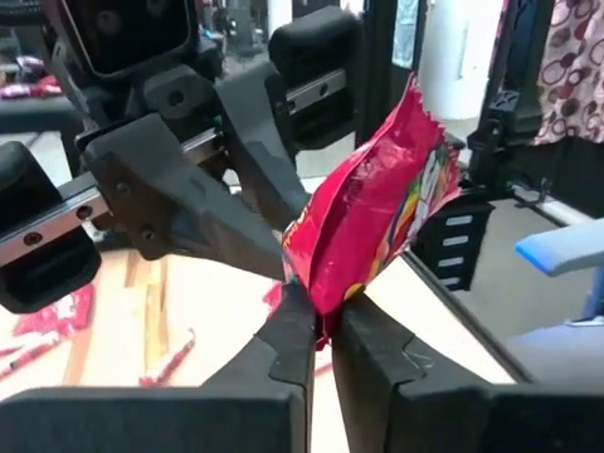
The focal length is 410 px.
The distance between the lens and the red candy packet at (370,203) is 9 centimetres.
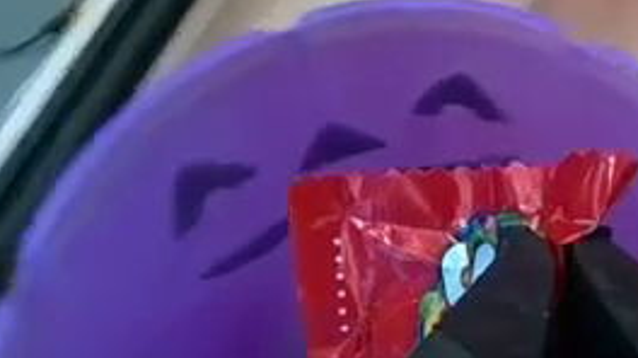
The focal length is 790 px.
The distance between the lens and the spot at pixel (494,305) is 8 centimetres.
